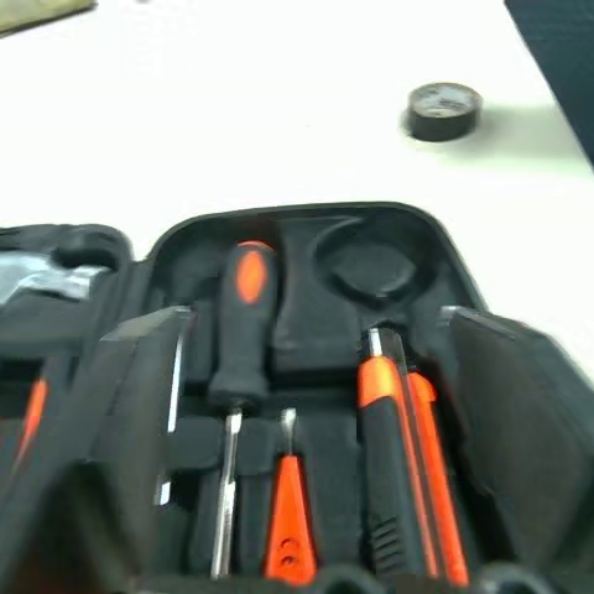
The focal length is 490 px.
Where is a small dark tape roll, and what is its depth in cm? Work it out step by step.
Pixel: (444, 110)
Edge pixels: (407, 111), (479, 111)
Span in the image = 479 − 407 = 72 px
Actual span ≈ 4.6 cm
Distance = focal length × actual span / span in the image = 490 × 4.6 / 72 = 31.3 cm
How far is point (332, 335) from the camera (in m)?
0.19
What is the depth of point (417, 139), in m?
0.33
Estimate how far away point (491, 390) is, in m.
0.08
